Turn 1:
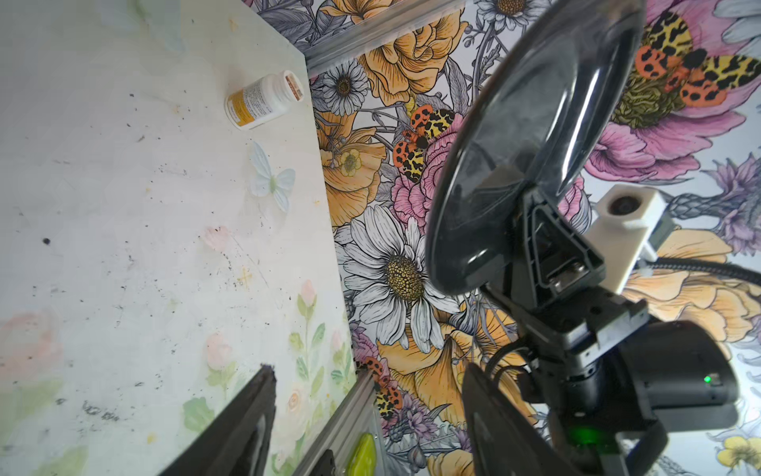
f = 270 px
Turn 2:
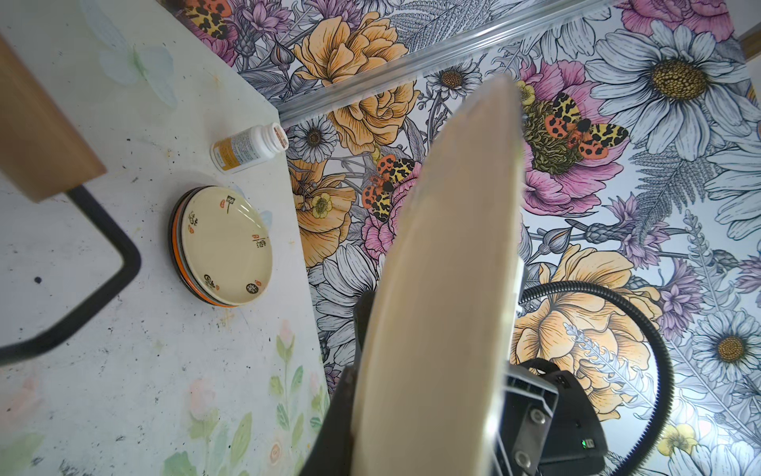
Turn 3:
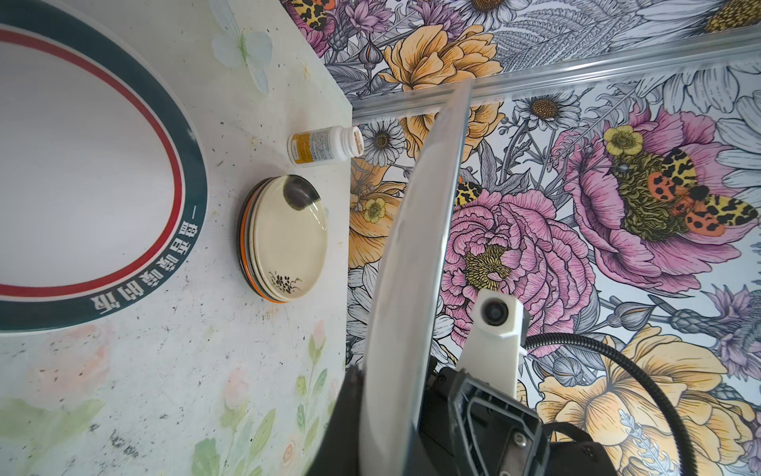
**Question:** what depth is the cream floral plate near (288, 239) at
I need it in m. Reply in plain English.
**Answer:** Approximately 0.358 metres.

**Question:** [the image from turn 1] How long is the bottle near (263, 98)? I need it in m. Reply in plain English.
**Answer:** 0.114 metres or so.

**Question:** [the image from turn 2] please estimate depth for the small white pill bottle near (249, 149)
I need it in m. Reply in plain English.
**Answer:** It's roughly 0.392 metres from the lens.

